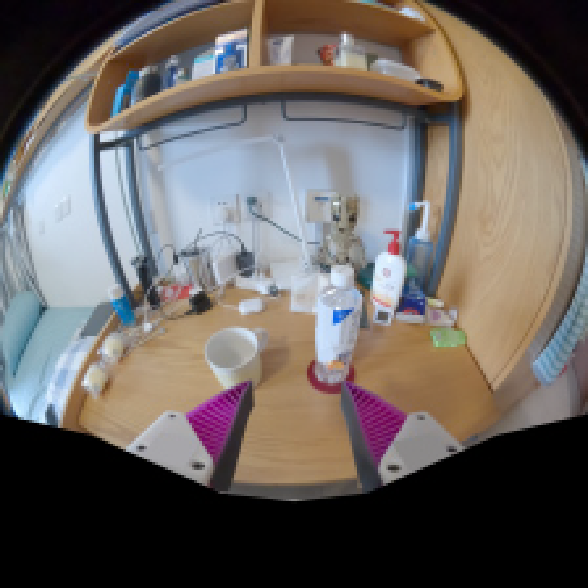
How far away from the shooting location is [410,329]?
47.0 centimetres

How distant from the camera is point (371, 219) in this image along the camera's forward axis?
64.2 cm

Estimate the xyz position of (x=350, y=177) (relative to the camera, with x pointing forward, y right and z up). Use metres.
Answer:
(0.573, 0.154, 0.324)

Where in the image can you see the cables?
(208,234)

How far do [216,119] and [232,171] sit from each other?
0.561 feet

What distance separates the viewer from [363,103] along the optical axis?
0.365m

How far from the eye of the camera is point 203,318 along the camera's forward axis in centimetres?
52.4

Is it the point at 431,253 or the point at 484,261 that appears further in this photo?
the point at 431,253

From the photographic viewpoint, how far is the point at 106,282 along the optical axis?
721mm

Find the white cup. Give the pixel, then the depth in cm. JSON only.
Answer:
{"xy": [234, 350], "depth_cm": 39.0}

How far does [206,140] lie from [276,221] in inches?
12.70

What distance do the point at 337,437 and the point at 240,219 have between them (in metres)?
0.585

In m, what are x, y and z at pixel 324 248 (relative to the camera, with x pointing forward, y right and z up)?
(0.613, 0.078, 0.121)

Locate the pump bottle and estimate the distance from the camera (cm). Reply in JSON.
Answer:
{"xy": [389, 276], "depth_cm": 47.0}

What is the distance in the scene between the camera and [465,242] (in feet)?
1.324

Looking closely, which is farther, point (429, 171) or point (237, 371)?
point (429, 171)

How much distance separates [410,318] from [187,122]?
0.779 meters

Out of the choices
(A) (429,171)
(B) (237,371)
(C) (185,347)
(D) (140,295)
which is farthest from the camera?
(D) (140,295)

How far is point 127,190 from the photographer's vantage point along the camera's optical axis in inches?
20.08

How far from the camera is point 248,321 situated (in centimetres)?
51.4
